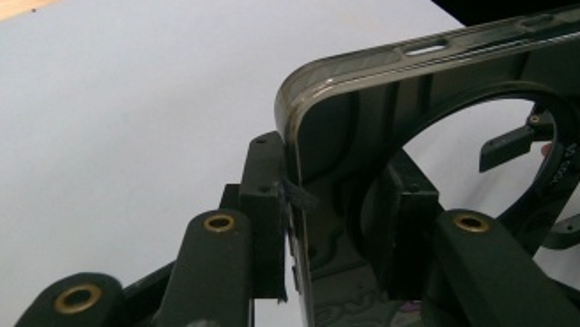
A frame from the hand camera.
point (55, 253) minus point (366, 98) depth: 15.1 centimeters
camera depth of point (241, 165): 30.0 centimeters
nearer of point (278, 48) and point (135, 241): point (135, 241)
point (333, 296) vs point (105, 223) closest: point (333, 296)
dist point (278, 48) to point (105, 223): 22.7 centimeters
